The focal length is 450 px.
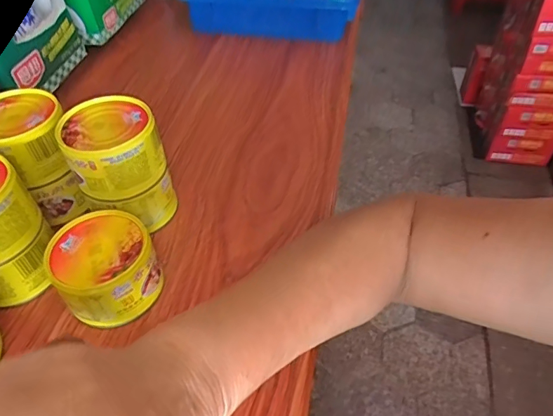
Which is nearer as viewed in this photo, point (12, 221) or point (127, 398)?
point (127, 398)

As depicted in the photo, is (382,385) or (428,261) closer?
(428,261)

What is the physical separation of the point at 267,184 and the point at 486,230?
0.21 meters

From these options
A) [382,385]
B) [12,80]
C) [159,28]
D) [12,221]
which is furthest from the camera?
[382,385]

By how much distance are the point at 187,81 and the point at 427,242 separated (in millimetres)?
388

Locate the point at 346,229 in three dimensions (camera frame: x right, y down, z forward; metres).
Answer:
(0.051, 0.016, 0.326)

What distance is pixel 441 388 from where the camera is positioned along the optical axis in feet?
3.61

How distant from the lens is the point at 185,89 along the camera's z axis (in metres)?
0.56

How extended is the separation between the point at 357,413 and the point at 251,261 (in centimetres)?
85.9

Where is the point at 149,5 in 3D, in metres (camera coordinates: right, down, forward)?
(-0.219, -0.349, 0.773)

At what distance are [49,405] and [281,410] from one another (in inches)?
7.27

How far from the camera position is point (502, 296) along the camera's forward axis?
0.27 meters

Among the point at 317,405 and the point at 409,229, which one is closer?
the point at 409,229

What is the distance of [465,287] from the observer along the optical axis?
29.0 cm

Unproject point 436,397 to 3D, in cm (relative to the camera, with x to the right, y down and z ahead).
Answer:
(39.1, 46.1, 108.8)

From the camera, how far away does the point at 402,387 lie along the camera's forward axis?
1.10 meters

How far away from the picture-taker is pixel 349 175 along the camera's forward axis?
1606 mm

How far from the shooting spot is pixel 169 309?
34.2 centimetres

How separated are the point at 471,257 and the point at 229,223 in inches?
8.00

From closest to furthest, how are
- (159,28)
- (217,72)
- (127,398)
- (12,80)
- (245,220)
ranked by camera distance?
(127,398)
(245,220)
(12,80)
(217,72)
(159,28)

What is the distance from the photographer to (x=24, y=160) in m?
0.35

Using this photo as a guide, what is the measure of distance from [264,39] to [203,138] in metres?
0.24

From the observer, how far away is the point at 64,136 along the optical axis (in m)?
0.34
